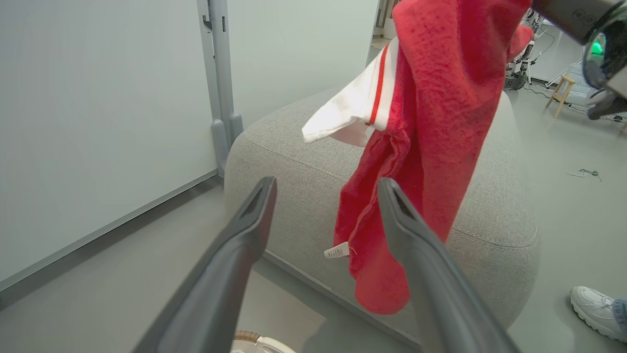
Operator: Can you measure the garment at pixel x=434, y=123 to pixel x=413, y=8? Round it.
Robot: 7 centimeters.
Operator: If I'm looking through this camera, how far away is the seat at pixel x=294, y=159? Round it.
Robot: 43 centimeters.
Operator: I want to know how far the garment at pixel x=434, y=123 is from the camera. Round it.
Robot: 15 centimeters.
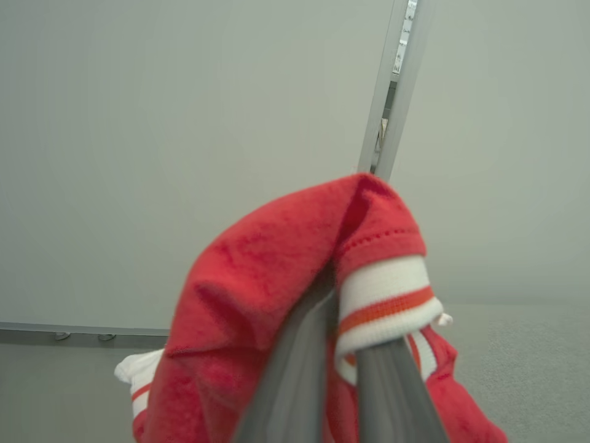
Operator: Can you measure pixel x=469, y=175 to pixel x=448, y=23? Round it.
Robot: 35 centimeters.
Operator: If I'm looking through this camera, how far away is pixel x=469, y=175? Round it.
Robot: 73 centimeters.
Operator: I want to know how far pixel x=449, y=222 is from the camera. Round it.
Robot: 76 centimeters.
